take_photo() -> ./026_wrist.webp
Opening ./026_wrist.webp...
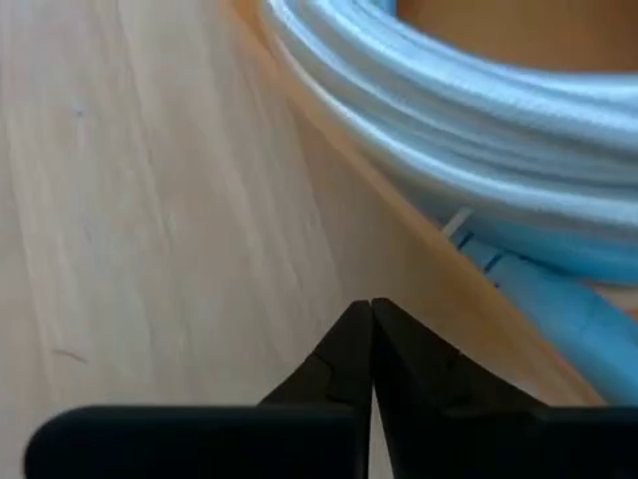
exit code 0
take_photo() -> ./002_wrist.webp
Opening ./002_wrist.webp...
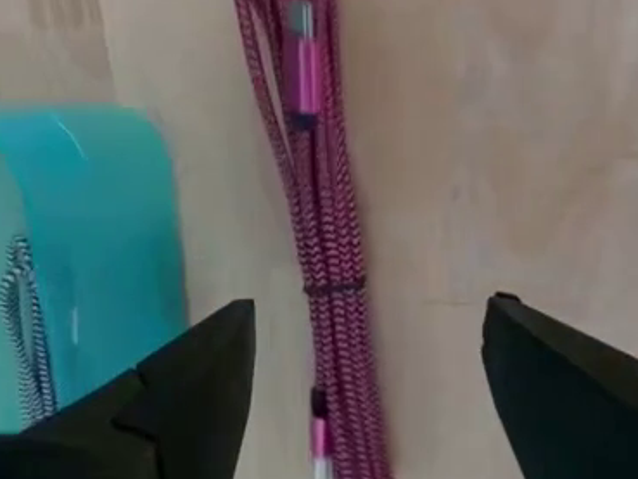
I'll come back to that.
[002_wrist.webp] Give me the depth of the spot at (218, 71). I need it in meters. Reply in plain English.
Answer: Around 0.163 m.
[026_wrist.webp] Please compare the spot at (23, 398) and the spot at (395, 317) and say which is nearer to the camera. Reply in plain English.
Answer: Going with the spot at (395, 317).
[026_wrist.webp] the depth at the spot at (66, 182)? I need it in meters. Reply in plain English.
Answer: About 0.120 m from the camera.
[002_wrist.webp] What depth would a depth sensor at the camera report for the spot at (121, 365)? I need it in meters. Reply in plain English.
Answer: It's about 0.165 m away.
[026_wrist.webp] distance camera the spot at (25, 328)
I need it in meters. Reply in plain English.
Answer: The camera is 0.115 m from the spot at (25, 328).
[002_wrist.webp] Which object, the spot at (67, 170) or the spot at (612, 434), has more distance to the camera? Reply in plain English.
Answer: That's the spot at (67, 170).
